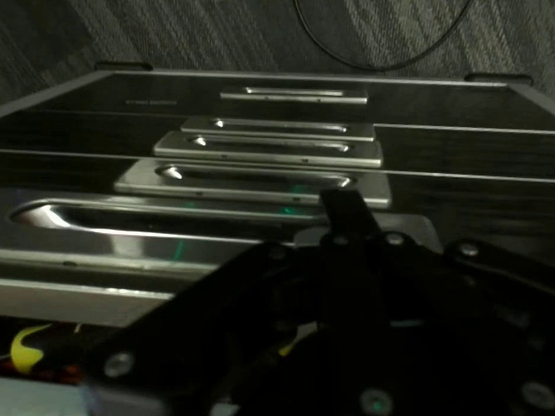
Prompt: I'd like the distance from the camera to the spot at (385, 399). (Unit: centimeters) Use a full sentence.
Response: The range from the camera to the spot at (385, 399) is 7 centimeters.

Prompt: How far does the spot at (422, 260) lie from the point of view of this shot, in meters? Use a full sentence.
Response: Relative to the camera, the spot at (422, 260) sits at a depth of 0.12 meters.

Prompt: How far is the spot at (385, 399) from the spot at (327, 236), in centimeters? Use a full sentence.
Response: The Euclidean distance from the spot at (385, 399) to the spot at (327, 236) measures 6 centimeters.

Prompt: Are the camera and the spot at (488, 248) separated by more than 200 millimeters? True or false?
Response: false

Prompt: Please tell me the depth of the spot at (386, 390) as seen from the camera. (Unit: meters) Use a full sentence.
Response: The spot at (386, 390) has a depth from the camera of 0.07 meters.

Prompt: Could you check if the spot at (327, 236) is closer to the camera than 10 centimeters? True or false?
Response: false

